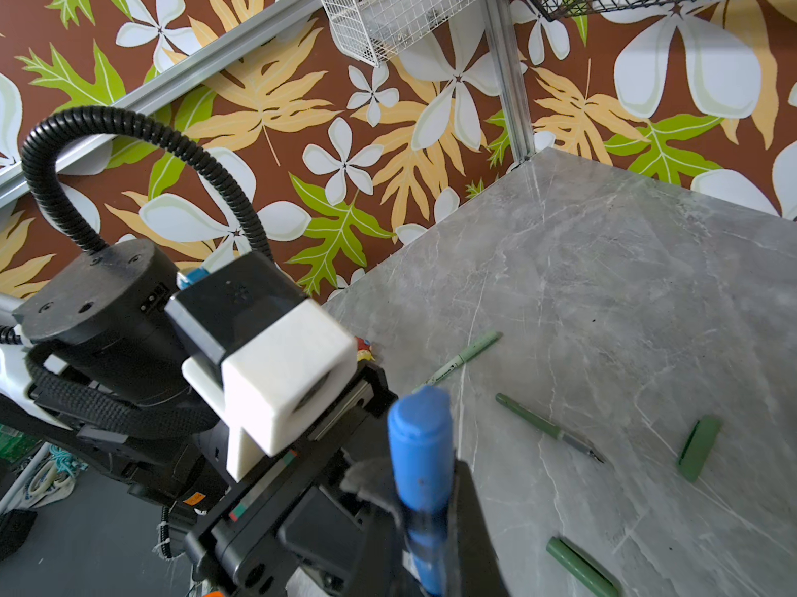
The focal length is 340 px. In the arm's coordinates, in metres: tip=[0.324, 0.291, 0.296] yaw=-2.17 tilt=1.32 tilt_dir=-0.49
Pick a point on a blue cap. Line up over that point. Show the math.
Blue cap: pixel (421, 446)
Spot straight below the gripper: below the picture
Offset right in the picture ≈ 0.017 m
Offset up in the picture ≈ -0.007 m (measured parallel to the ground, though from here the point appears above the landing spot)
Picture right, in the arm's axes = (cos(yaw), sin(yaw)) = (cos(-2.17), sin(-2.17)) = (-0.564, -0.826)
Picture up, in the arm's axes = (-sin(yaw), cos(yaw)) = (0.826, -0.564)
Move = offset right × picture right + offset up × picture up = 0.017 × (-0.564, -0.826) + (-0.007) × (0.826, -0.564) = (-0.015, -0.010) m
New position = tip + move = (0.324, 0.291) + (-0.015, -0.010) = (0.309, 0.281) m
Distance to move = √((-0.015)² + (-0.010)²) = 0.018 m
Lined up already (within 0.02 m)? 0.018 < 0.02, so yes
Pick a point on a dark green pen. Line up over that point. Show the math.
Dark green pen: pixel (545, 426)
Spot straight below the gripper: below the picture
Offset right in the picture ≈ 0.034 m
Offset up in the picture ≈ 0.141 m
Picture right, in the arm's axes = (cos(yaw), sin(yaw)) = (cos(-2.17), sin(-2.17)) = (-0.564, -0.826)
Picture up, in the arm's axes = (-sin(yaw), cos(yaw)) = (0.826, -0.564)
Move = offset right × picture right + offset up × picture up = 0.034 × (-0.564, -0.826) + 0.141 × (0.826, -0.564) = (0.097, -0.108) m
New position = tip + move = (0.324, 0.291) + (0.097, -0.108) = (0.421, 0.183) m
Distance to move = √(0.097² + (-0.108)²) = 0.145 m
Lined up already (within 0.02 m)? 0.145 ≥ 0.02, so no
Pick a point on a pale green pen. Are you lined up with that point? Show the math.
Pale green pen: pixel (460, 358)
Spot straight below the gripper: below the picture
Offset right in the picture ≈ -0.048 m
Offset up in the picture ≈ 0.251 m
Picture right, in the arm's axes = (cos(yaw), sin(yaw)) = (cos(-2.17), sin(-2.17)) = (-0.564, -0.826)
Picture up, in the arm's axes = (-sin(yaw), cos(yaw)) = (0.826, -0.564)
Move = offset right × picture right + offset up × picture up = -0.048 × (-0.564, -0.826) + 0.251 × (0.826, -0.564) = (0.234, -0.102) m
New position = tip + move = (0.324, 0.291) + (0.234, -0.102) = (0.558, 0.189) m
Distance to move = √(0.234² + (-0.102)²) = 0.255 m
Lined up (within 0.02 m)? 0.255 ≥ 0.02, so no
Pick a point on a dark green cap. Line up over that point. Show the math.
Dark green cap: pixel (697, 446)
Spot straight below the gripper: below the picture
Offset right in the picture ≈ 0.153 m
Offset up in the picture ≈ 0.097 m
Picture right, in the arm's axes = (cos(yaw), sin(yaw)) = (cos(-2.17), sin(-2.17)) = (-0.564, -0.826)
Picture up, in the arm's axes = (-sin(yaw), cos(yaw)) = (0.826, -0.564)
Move = offset right × picture right + offset up × picture up = 0.153 × (-0.564, -0.826) + 0.097 × (0.826, -0.564) = (-0.006, -0.181) m
New position = tip + move = (0.324, 0.291) + (-0.006, -0.181) = (0.318, 0.110) m
Distance to move = √((-0.006)² + (-0.181)²) = 0.181 m
Lined up already (within 0.02 m)? 0.181 ≥ 0.02, so no
